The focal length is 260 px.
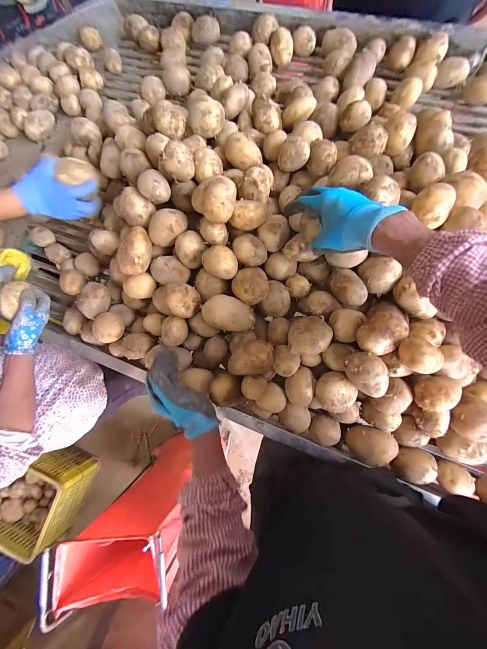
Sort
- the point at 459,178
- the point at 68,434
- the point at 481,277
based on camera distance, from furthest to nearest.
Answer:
the point at 68,434 > the point at 459,178 > the point at 481,277

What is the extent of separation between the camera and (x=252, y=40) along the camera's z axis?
67.5 centimetres

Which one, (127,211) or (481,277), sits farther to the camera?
(127,211)

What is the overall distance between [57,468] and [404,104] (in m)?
1.940

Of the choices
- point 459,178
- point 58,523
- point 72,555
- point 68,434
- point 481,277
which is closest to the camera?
point 481,277

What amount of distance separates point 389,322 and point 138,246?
0.479 meters

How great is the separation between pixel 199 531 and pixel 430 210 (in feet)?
1.865

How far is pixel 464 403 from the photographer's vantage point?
442 mm

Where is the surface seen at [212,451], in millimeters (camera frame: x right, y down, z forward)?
(-51, 209, 425)

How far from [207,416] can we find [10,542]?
1.651 meters

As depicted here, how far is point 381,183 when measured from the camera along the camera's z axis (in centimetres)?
40.5

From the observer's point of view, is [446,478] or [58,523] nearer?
[446,478]

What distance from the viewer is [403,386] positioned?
1.464ft

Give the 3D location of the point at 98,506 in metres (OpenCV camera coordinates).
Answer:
(-0.842, 1.053, 1.503)

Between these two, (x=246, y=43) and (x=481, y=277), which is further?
(x=246, y=43)

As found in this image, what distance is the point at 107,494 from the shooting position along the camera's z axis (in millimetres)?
1537

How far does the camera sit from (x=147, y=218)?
0.529 m

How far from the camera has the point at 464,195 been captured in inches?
16.56

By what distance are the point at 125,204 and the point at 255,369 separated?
0.414 m

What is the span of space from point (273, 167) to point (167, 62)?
47.5 centimetres

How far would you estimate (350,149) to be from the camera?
1.673 ft

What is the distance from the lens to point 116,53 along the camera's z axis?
751 millimetres

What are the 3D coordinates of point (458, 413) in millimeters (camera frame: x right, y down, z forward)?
(368, 153, 443)
